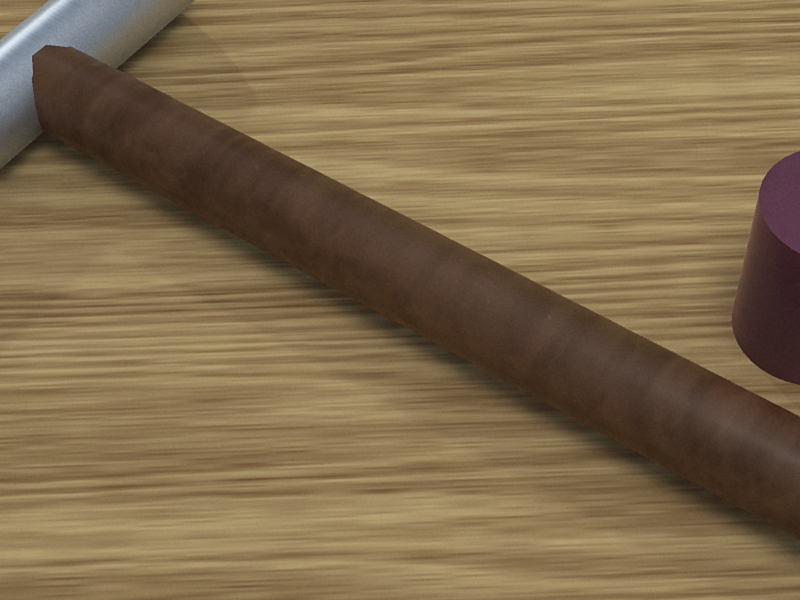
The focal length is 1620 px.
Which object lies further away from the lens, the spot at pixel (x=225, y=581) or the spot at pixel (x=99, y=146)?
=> The spot at pixel (x=99, y=146) is farther.
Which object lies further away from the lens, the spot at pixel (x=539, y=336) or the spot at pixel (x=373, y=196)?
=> The spot at pixel (x=373, y=196) is farther.
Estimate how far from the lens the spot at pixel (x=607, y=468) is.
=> Roughly 383mm from the viewpoint.
